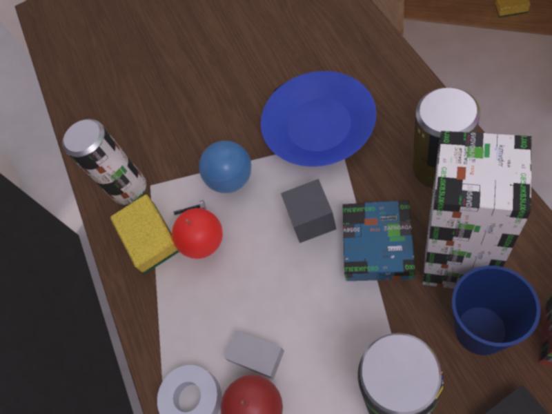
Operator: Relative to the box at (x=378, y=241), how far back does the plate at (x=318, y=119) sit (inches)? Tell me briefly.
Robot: About 4.8 inches further away.
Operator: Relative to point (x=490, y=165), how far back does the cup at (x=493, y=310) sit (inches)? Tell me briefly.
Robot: About 5.6 inches further away.
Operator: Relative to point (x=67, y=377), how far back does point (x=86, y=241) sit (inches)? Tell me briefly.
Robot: About 19.5 inches further away.
